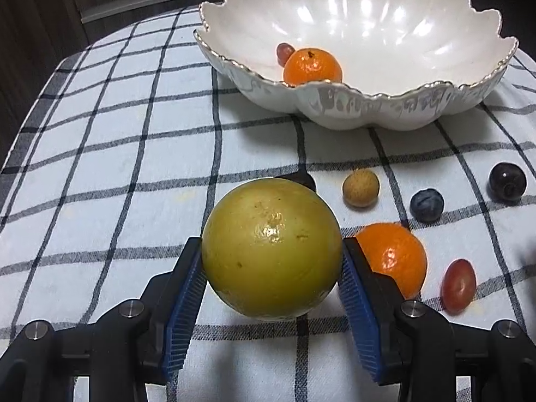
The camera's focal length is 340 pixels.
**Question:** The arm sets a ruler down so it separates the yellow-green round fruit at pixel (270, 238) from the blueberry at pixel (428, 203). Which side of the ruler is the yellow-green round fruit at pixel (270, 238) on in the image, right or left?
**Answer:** left

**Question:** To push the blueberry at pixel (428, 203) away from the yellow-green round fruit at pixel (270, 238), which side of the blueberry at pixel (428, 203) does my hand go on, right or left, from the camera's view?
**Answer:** left

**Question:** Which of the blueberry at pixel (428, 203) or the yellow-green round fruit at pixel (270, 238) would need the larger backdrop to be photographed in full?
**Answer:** the yellow-green round fruit

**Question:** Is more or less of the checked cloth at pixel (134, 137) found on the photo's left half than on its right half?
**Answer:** more

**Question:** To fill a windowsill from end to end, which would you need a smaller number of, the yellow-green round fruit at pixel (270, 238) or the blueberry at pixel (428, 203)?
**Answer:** the yellow-green round fruit

